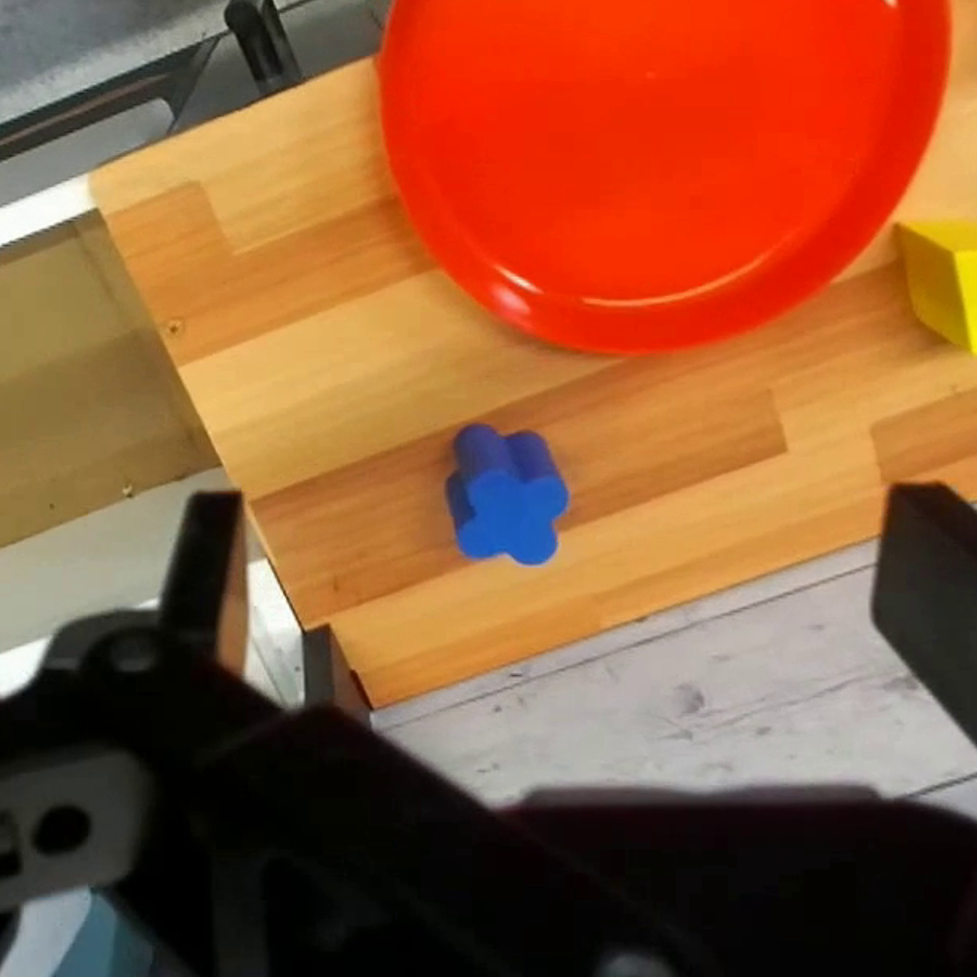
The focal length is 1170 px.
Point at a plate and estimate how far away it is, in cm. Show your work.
Position in the image: (664, 59)
Edge pixels: (382, 89), (944, 89)
Size in the image = 944 - 382 = 562 px
Actual size ~ 17.3 cm
Distance = focal length * actual size / size in the image = 1170 * 17.3 / 562 = 36.0 cm
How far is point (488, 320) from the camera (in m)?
0.417
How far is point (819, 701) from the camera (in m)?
0.395
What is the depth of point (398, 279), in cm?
41.2
